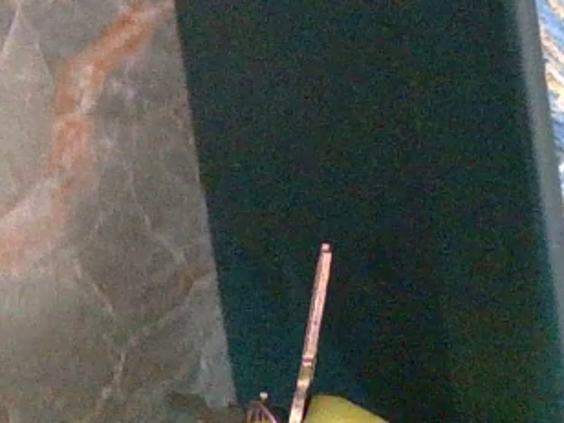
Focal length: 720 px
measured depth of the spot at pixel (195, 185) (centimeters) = 13.2
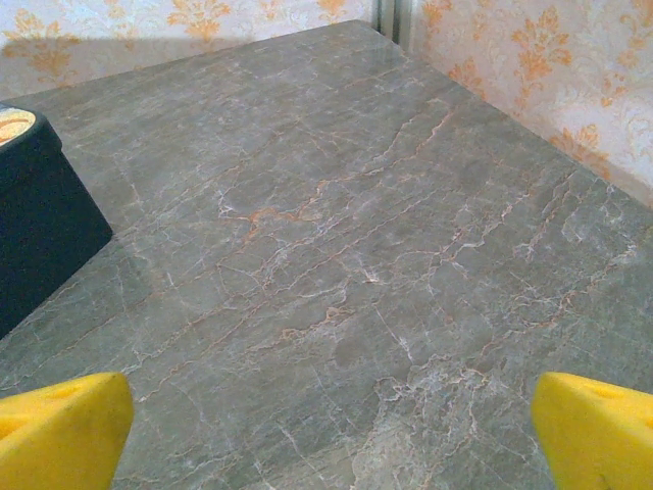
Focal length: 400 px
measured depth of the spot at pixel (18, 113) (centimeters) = 18.6
